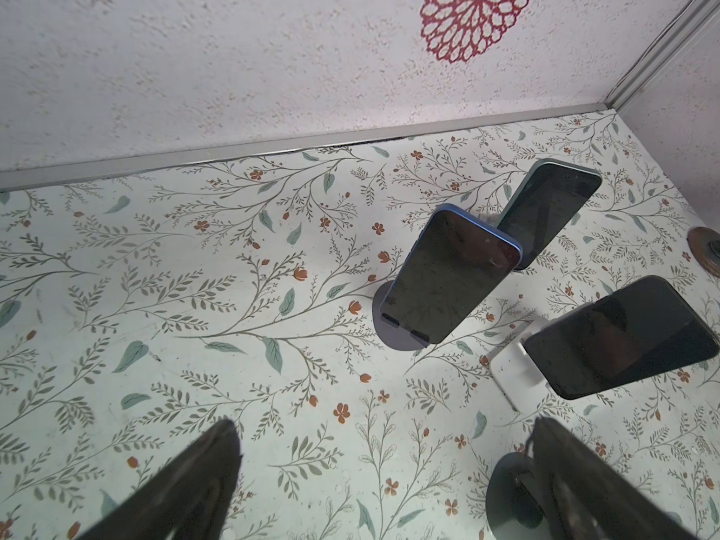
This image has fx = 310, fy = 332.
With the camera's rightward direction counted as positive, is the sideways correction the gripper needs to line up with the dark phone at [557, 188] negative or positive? Positive.
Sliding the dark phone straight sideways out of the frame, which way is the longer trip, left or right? Left.
